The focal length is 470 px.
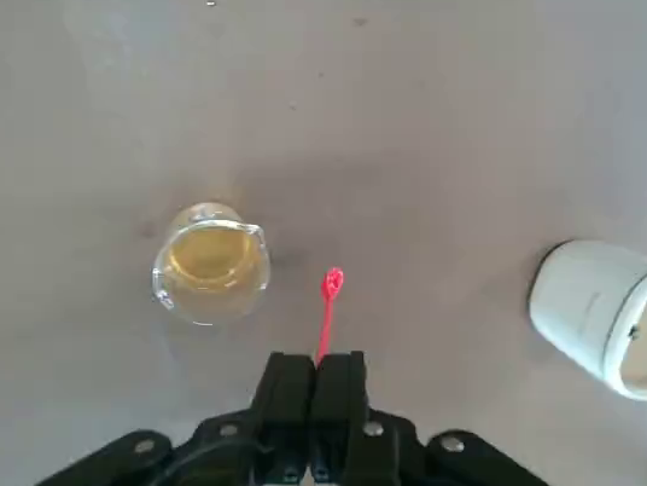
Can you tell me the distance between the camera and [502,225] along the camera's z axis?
494mm

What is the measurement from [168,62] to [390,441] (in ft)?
1.18

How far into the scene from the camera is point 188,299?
1.189 ft

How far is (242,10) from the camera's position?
374 mm

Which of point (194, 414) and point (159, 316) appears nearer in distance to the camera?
point (159, 316)

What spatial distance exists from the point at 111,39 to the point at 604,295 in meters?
0.48

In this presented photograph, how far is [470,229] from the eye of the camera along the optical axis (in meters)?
0.48

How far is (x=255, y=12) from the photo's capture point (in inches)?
14.84

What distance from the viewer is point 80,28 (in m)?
0.35

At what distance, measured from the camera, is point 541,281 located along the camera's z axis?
512 millimetres

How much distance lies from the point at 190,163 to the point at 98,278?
125 mm

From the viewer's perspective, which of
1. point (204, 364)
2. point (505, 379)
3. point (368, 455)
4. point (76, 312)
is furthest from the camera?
point (505, 379)

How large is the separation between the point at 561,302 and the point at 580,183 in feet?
0.45

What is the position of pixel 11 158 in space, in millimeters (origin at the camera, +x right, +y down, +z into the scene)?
(-238, -64, 364)

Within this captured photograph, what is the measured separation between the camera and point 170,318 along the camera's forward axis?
0.43m

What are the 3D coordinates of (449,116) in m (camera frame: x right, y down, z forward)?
(0.123, -0.123, 0.444)

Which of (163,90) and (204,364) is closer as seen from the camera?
(163,90)
